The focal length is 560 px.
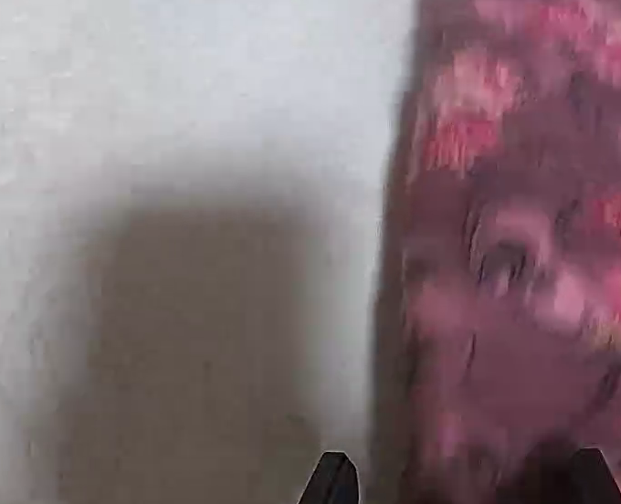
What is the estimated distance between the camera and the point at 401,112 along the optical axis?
209mm

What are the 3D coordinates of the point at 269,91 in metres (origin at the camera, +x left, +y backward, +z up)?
(0.018, -0.215, 0.062)

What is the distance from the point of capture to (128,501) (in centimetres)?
14.3

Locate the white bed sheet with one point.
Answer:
(41, 108)

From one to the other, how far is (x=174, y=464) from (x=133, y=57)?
166 mm

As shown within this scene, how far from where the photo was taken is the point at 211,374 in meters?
0.161

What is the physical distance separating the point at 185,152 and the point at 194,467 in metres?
0.108

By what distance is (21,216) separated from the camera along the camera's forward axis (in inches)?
7.48

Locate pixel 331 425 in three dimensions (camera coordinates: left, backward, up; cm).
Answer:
(-0.5, -15.3, -4.8)

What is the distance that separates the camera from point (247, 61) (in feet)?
0.734

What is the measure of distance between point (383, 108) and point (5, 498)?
0.614ft

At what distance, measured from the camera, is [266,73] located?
0.722 feet

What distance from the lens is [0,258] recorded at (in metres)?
0.182

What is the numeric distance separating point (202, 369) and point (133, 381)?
0.022m

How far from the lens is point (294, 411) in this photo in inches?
6.14
